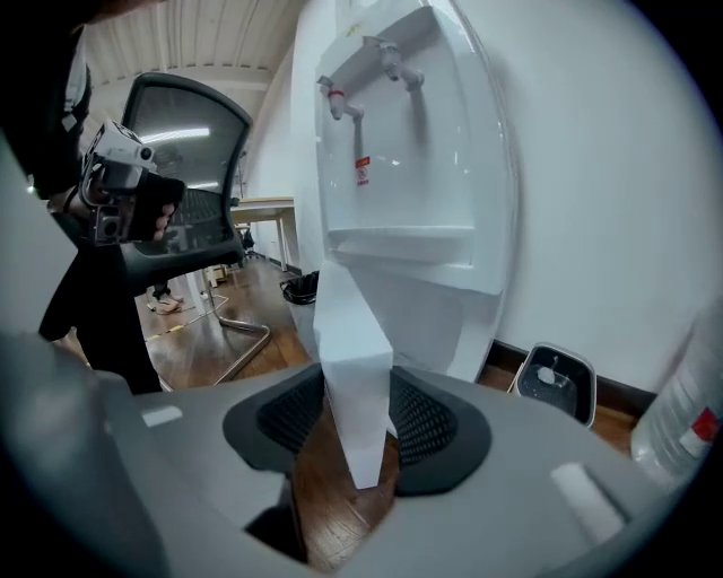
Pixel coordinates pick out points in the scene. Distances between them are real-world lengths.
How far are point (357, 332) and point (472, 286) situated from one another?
11.2 centimetres

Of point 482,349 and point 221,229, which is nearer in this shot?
point 482,349

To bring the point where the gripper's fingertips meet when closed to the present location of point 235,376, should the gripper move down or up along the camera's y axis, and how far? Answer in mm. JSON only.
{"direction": "down", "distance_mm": 277}

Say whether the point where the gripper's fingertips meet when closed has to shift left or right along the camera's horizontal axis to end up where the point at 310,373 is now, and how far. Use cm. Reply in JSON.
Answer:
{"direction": "left", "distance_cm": 2.4}

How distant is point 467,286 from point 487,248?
38mm

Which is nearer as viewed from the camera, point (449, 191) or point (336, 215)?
point (449, 191)

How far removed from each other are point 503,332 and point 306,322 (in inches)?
23.96

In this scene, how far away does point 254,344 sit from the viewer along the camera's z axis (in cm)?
65.1

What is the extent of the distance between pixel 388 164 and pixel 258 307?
1166 mm

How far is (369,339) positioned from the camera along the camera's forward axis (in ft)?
0.345

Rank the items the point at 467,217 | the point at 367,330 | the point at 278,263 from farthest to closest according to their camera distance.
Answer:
1. the point at 278,263
2. the point at 467,217
3. the point at 367,330

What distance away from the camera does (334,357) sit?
97 millimetres

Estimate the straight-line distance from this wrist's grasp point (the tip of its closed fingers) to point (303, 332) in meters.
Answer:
0.466

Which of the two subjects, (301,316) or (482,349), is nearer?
(482,349)

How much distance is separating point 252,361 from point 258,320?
1.257 feet

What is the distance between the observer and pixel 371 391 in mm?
101

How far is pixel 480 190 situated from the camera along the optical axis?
116mm

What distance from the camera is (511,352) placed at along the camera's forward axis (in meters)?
0.414

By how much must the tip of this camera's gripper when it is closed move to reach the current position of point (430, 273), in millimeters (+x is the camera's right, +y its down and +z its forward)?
(77, -64, 59)

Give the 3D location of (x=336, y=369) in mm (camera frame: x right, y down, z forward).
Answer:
(-16, 52, 96)

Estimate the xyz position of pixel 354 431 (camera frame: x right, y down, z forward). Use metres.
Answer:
(-0.006, 0.120, 0.113)

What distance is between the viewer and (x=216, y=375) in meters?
0.465

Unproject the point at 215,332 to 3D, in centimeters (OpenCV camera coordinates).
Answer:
(-77.3, 25.5, 71.8)

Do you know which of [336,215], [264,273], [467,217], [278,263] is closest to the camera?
[467,217]

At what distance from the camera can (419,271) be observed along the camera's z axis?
17.3cm

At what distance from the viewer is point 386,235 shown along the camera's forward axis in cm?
17.5

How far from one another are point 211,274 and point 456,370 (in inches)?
87.59
